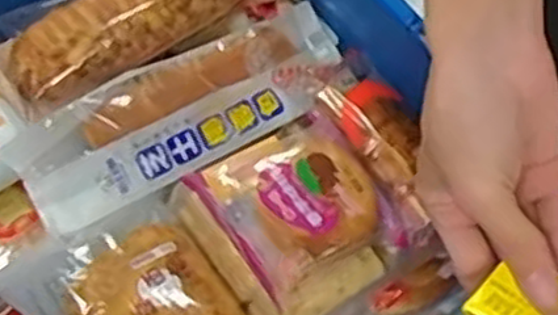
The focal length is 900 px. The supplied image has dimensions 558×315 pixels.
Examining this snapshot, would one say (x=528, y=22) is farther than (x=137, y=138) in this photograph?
No

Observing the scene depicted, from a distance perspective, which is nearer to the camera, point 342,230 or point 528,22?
point 528,22

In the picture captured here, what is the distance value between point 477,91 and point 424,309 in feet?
1.148

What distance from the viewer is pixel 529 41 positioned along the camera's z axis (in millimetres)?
379

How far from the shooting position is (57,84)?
0.634 meters

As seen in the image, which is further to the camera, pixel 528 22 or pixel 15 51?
pixel 15 51

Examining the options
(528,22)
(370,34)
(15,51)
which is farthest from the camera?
(370,34)

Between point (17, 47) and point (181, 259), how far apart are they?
19.1 centimetres

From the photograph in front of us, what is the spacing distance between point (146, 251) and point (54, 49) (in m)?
0.153

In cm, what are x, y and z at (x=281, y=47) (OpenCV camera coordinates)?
(0.2, -8.4, 68.5)

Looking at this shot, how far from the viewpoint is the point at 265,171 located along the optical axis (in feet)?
1.937

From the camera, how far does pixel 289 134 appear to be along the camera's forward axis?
0.660m

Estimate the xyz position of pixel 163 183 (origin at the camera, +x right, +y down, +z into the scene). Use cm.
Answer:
(-7.9, 1.7, 63.2)

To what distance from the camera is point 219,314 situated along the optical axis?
0.595 metres

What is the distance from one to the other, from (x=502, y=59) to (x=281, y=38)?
325 mm

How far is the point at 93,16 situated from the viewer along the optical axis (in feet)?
2.153

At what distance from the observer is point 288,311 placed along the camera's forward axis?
589 mm

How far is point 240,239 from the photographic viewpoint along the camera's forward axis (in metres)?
0.598

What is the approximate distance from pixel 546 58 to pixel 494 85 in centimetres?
2.9

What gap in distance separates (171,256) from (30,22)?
19.8 cm

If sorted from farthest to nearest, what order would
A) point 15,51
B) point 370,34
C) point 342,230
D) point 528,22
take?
1. point 370,34
2. point 15,51
3. point 342,230
4. point 528,22

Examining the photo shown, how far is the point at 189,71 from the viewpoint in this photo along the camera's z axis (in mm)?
650

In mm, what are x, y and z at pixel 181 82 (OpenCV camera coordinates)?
(-69, -54, 647)
